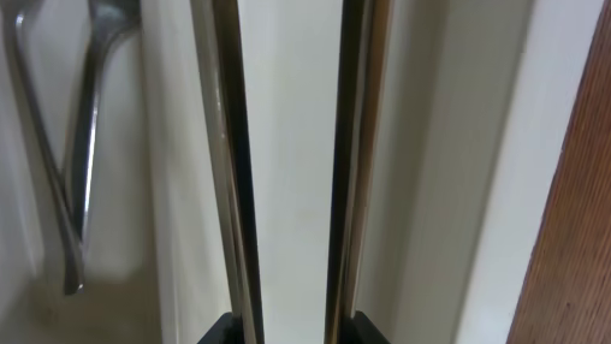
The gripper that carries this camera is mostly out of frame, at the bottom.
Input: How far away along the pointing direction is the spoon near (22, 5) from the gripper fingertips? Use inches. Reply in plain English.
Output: Along the tool axis, the spoon near (22, 5) sits beyond the tool tip by 3.8 inches.
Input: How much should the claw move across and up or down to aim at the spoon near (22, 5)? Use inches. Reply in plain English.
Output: The sideways and vertical offset from the gripper's axis to the spoon near (22, 5) is 4.2 inches to the left and 2.8 inches up.
